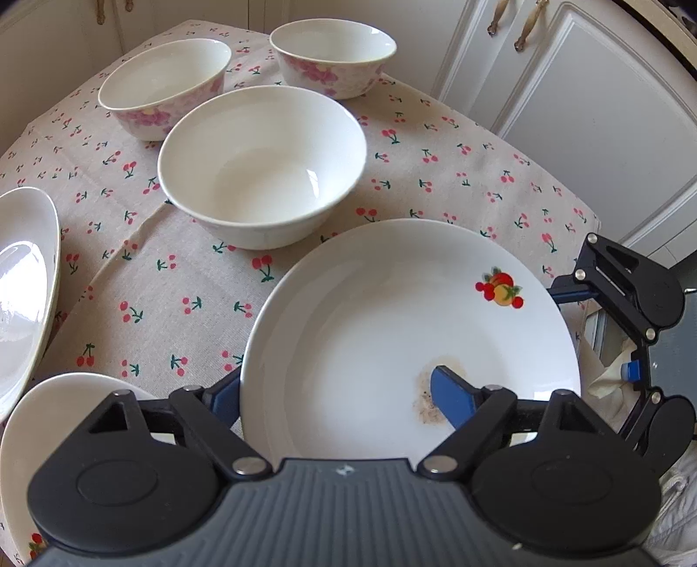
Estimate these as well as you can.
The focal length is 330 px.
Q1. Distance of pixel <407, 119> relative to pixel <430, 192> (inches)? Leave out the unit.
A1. 3.3

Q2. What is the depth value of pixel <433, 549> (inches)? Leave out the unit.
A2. 1.4

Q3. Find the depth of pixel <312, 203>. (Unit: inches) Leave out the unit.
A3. 7.7

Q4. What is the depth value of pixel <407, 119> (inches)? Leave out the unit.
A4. 9.9

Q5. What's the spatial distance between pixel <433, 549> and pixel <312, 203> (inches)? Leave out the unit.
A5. 7.4

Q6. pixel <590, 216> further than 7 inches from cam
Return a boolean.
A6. True

